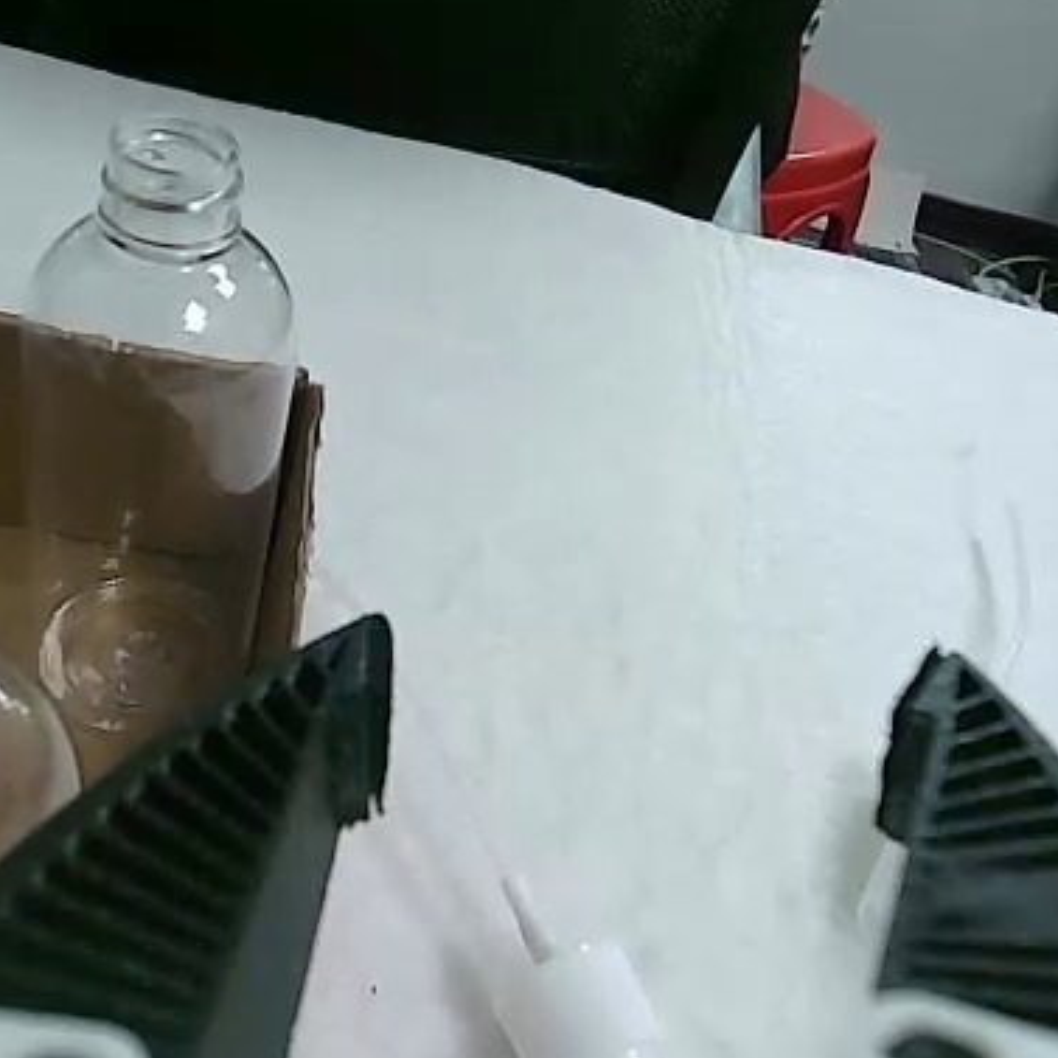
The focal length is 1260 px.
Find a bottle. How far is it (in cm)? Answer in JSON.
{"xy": [158, 307], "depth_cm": 17.5}
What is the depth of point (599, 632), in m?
0.279
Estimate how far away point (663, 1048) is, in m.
0.210
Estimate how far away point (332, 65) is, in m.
0.541
